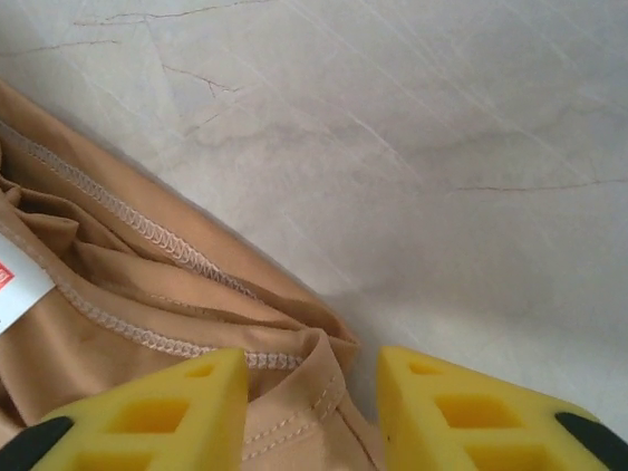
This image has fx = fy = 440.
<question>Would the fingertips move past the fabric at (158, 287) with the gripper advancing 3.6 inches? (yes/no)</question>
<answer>Yes</answer>
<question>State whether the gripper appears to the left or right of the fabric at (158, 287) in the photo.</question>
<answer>Right</answer>
